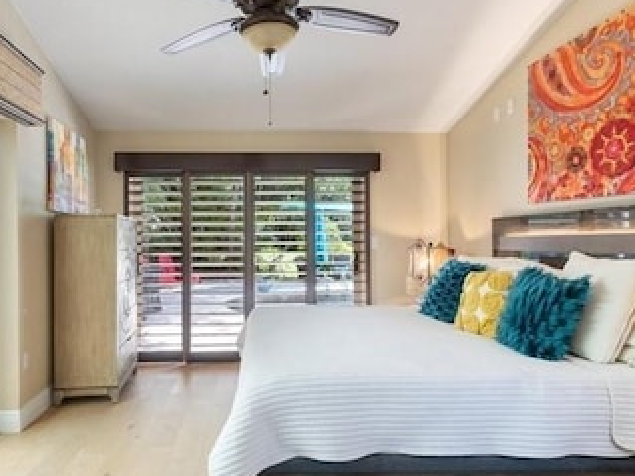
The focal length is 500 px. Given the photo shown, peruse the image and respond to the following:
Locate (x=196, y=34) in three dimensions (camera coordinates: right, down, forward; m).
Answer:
(-0.59, -0.96, 2.31)

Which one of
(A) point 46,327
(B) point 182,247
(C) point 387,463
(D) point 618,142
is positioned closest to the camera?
(C) point 387,463

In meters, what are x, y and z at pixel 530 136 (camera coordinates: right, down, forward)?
(1.40, -0.68, 3.53)

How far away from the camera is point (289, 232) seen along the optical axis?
4.94m

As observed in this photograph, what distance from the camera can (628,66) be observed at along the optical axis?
2710 mm

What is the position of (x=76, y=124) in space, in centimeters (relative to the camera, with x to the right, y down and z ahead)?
(-208, -97, 404)

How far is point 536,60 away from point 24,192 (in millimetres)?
3451

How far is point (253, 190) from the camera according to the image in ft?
16.0

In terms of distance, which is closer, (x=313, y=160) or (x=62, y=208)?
(x=62, y=208)

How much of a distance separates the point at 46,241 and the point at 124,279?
655 millimetres

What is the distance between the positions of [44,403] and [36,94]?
2093 mm

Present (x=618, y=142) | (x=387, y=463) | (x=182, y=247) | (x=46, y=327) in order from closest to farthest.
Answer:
1. (x=387, y=463)
2. (x=618, y=142)
3. (x=46, y=327)
4. (x=182, y=247)

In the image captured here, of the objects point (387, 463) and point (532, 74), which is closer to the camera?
point (387, 463)

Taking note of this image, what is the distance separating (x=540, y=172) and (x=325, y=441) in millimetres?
2461

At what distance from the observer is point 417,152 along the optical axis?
514 cm

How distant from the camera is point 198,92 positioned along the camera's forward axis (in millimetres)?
4074

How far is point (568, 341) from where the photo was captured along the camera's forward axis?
2112 millimetres

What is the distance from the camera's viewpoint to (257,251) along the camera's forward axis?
192 inches

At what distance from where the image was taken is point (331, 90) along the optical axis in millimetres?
4197

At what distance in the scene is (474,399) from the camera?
1831 millimetres

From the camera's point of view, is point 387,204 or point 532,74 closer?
point 532,74

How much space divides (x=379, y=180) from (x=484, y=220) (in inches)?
45.9

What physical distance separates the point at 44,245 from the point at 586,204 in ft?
11.6
